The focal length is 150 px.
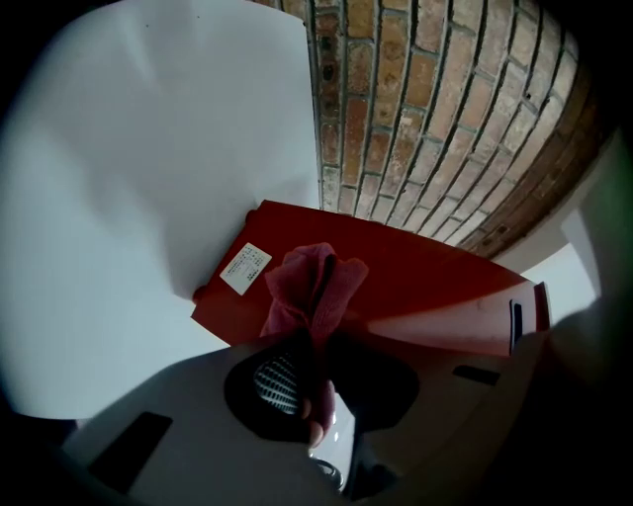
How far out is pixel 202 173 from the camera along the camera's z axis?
0.390 ft

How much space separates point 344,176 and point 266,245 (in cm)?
34.8

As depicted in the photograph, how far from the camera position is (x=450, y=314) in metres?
0.114

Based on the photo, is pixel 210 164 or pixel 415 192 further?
pixel 415 192

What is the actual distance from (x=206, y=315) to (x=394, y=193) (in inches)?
19.08

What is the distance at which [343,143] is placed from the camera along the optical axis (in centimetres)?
31.4

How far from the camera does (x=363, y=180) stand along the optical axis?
0.385 m

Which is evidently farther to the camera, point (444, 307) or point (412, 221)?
point (412, 221)

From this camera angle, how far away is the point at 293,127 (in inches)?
8.96

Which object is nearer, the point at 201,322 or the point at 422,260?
the point at 201,322

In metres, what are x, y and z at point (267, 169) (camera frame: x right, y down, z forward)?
(-0.077, -0.136, 0.212)

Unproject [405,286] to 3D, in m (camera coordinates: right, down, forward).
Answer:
(0.087, 0.031, 0.133)

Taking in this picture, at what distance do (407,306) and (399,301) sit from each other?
10 millimetres

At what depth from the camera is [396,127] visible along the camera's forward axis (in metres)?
0.237

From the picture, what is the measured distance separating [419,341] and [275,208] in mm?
222

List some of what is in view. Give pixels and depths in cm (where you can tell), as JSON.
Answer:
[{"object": "small white label", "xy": [245, 266], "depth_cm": 15.0}, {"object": "bunched pink-red cloth", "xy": [313, 290]}]

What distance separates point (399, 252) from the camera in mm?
150

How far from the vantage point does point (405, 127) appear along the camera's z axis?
230mm
